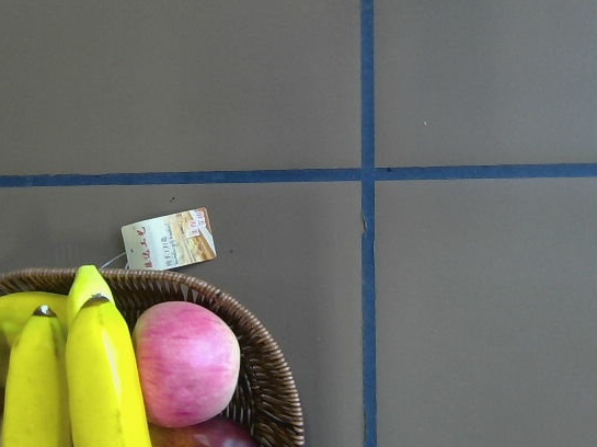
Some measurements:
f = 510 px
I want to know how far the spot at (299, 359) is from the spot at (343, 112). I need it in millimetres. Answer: My estimate is 196 mm.
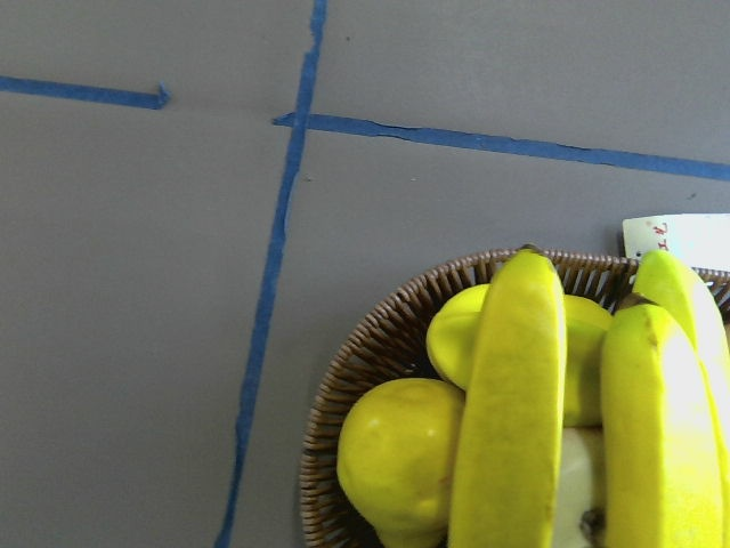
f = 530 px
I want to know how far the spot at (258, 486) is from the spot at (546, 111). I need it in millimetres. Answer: My estimate is 287 mm.
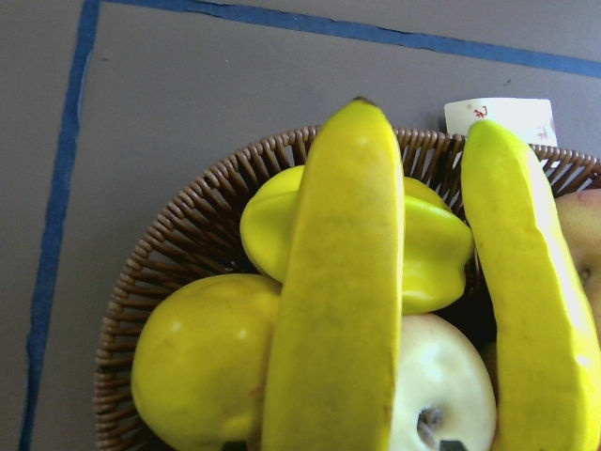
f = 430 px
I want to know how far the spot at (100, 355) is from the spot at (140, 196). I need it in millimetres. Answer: My estimate is 85 mm.
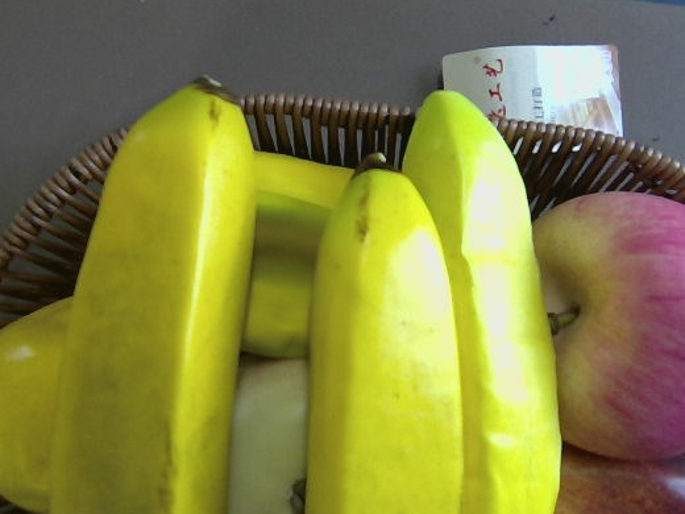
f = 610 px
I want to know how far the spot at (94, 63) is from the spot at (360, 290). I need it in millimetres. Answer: My estimate is 175 mm.
